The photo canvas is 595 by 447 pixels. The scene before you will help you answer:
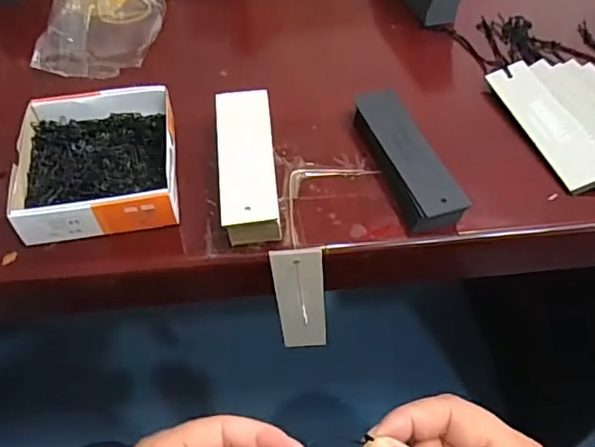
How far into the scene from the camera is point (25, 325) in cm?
103.6

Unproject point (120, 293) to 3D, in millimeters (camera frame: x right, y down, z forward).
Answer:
(-351, 138, 1106)

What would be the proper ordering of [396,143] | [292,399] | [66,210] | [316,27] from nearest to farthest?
[66,210] < [396,143] < [316,27] < [292,399]

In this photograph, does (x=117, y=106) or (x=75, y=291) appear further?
(x=75, y=291)

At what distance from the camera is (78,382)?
106.8cm

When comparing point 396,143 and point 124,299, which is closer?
point 396,143

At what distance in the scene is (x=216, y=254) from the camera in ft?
1.15

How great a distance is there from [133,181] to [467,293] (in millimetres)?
854

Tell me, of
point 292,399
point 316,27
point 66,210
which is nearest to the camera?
point 66,210

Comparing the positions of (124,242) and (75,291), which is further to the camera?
(75,291)

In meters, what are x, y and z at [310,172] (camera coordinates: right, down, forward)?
(0.009, -0.036, 0.395)

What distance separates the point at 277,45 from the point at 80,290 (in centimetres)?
69.0

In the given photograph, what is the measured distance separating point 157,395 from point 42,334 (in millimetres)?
244

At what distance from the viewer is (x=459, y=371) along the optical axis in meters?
1.10

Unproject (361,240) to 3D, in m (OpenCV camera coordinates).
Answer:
(0.042, 0.011, 0.360)

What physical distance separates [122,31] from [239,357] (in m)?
0.72

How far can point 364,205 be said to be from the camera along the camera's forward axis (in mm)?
377

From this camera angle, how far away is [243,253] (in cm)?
35.3

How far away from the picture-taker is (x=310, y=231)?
14.31 inches

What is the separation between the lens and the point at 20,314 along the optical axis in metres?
1.03

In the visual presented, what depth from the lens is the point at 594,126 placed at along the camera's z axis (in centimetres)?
40.5

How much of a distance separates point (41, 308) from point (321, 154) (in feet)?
2.74

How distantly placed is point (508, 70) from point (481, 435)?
30.7 centimetres
